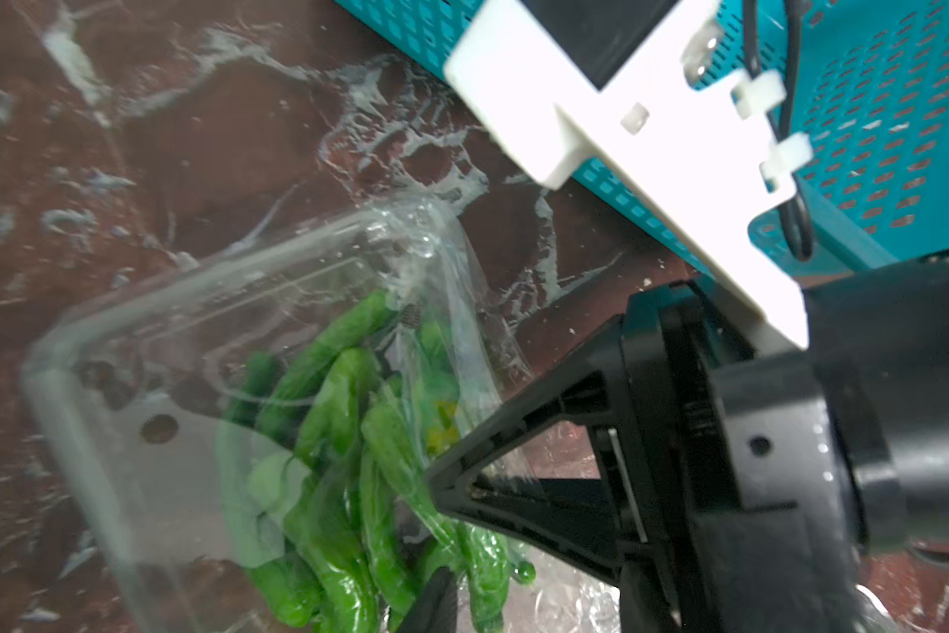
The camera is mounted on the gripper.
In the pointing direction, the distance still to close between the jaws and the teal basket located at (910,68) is 19.9 centimeters.
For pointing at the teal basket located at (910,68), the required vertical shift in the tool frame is up.
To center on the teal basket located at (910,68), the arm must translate right.
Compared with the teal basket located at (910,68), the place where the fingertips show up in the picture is lower.
